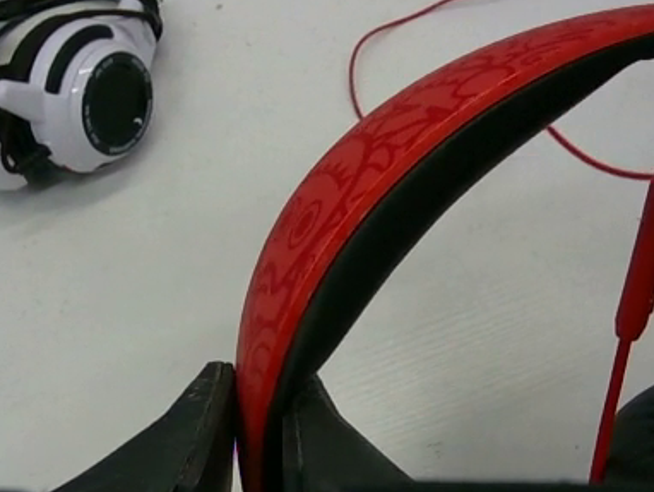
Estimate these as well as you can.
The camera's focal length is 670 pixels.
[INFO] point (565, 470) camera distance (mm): 371
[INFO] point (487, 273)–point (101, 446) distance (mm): 258
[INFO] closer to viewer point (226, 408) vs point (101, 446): point (226, 408)
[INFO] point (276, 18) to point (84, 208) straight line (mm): 208
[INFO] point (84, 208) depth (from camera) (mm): 455
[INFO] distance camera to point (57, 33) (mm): 399
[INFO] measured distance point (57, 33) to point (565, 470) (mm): 388
